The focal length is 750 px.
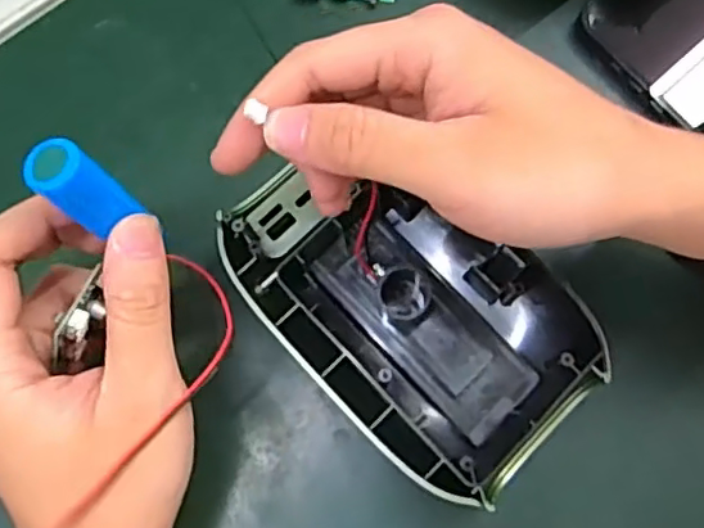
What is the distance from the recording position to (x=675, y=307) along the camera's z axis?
0.336m

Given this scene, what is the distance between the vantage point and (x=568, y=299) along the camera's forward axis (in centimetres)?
30.4

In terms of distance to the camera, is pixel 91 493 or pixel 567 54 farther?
pixel 567 54

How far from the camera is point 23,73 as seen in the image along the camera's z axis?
0.373 meters

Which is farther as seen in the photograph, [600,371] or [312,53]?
[600,371]

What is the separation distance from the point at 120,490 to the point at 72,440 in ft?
0.074

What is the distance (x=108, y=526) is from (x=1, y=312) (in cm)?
7.7

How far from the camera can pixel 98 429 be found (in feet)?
0.848

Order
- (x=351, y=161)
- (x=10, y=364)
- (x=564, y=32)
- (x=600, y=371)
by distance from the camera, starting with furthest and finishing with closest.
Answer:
(x=564, y=32), (x=600, y=371), (x=10, y=364), (x=351, y=161)

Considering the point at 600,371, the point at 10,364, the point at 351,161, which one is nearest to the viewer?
the point at 351,161

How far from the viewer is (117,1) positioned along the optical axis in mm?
381

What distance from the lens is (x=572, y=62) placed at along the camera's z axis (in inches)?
14.37

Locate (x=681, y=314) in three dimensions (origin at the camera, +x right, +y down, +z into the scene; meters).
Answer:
(0.148, 0.021, 0.335)

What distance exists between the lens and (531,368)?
32.5 centimetres

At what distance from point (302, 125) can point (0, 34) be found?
0.751ft

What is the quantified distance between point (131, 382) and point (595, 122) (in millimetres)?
172

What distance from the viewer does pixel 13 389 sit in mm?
253

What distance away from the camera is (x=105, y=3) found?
0.381 m

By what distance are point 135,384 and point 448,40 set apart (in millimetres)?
152

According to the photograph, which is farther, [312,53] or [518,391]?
[518,391]

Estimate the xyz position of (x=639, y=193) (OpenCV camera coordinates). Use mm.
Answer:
(89, -22, 227)

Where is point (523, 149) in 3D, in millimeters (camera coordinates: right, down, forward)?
(50, -33, 213)
